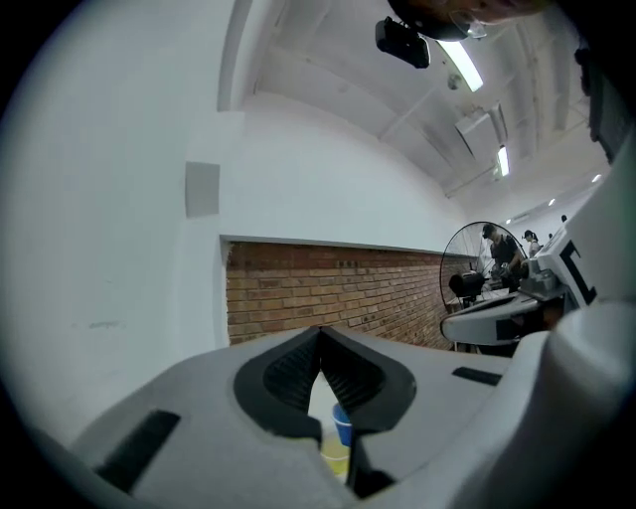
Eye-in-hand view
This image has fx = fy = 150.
Is the point at (265, 167) at less than 1900 mm from the camera?
yes
Report the depth value at the point at (367, 282). [millimetres]
1116 mm
Is the point at (249, 262) less than 1000 mm away from where the picture was taken?
yes
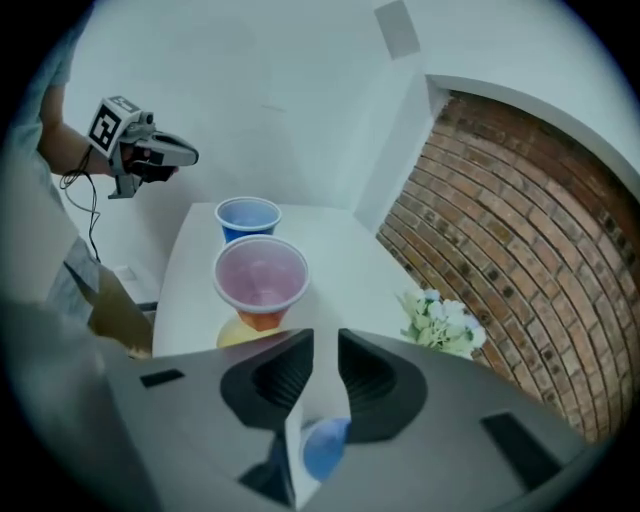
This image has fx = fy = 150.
Is the point at (231, 184) at less than 300 mm from the camera?
no
Report the depth value at the point at (436, 147). [millimetres]
458 mm
Is the point at (355, 151) less than 800 mm away from where the picture was taken?
yes
